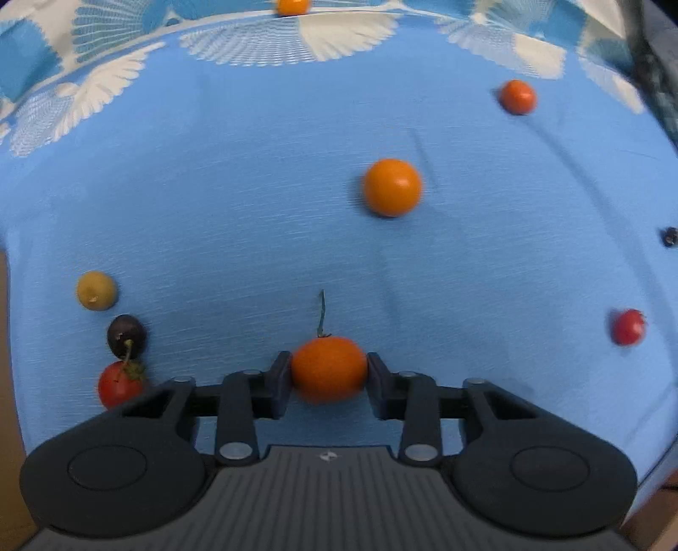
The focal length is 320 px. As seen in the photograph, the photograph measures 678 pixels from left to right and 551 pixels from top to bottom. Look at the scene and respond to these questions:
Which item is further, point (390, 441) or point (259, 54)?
point (259, 54)

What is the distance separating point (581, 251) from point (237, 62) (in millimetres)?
353

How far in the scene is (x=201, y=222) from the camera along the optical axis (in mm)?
188

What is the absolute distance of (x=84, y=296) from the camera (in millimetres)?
152

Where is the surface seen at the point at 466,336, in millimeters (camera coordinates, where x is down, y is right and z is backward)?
(31, 79, -170)

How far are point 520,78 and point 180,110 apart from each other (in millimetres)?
370

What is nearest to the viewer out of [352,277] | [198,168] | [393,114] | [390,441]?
[390,441]

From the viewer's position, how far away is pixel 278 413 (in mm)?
97

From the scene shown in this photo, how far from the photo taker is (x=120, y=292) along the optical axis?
171 mm

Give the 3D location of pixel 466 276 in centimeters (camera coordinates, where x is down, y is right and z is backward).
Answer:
(-0.4, 8.4, -18.2)

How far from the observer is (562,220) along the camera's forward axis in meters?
0.200

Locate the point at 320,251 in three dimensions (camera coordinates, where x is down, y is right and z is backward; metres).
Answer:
(-0.018, -0.006, -0.185)

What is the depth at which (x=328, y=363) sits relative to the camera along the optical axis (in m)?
0.123

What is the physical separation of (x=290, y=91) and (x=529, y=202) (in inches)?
8.44

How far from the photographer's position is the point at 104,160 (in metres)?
0.204

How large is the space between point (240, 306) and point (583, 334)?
23.3cm

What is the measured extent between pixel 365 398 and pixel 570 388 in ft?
0.469

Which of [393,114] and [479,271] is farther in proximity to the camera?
[393,114]

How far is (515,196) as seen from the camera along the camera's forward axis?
0.205m

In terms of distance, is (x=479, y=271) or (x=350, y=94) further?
(x=350, y=94)

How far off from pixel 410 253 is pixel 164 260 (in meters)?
0.153

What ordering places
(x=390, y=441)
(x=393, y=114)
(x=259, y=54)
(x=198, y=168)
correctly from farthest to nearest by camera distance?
(x=259, y=54), (x=393, y=114), (x=198, y=168), (x=390, y=441)

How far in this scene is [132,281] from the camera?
6.83 inches
